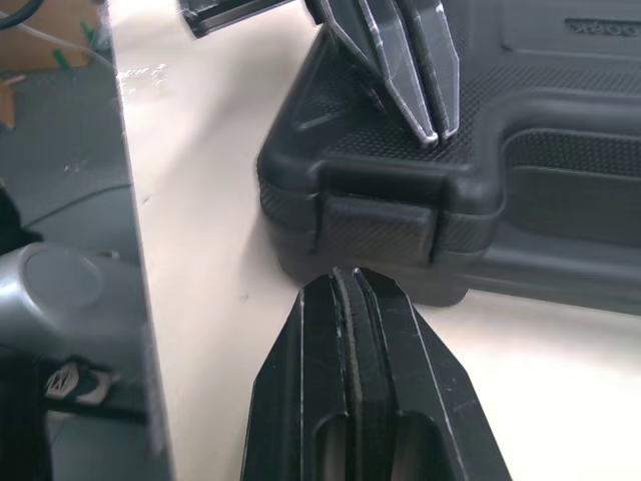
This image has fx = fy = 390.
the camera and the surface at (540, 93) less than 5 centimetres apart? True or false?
False.
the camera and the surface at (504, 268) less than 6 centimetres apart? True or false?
False.
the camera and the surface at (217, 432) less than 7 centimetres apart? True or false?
False.
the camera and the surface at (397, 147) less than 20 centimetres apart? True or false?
True.
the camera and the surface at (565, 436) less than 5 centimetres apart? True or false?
False.
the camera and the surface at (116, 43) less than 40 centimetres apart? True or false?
True.
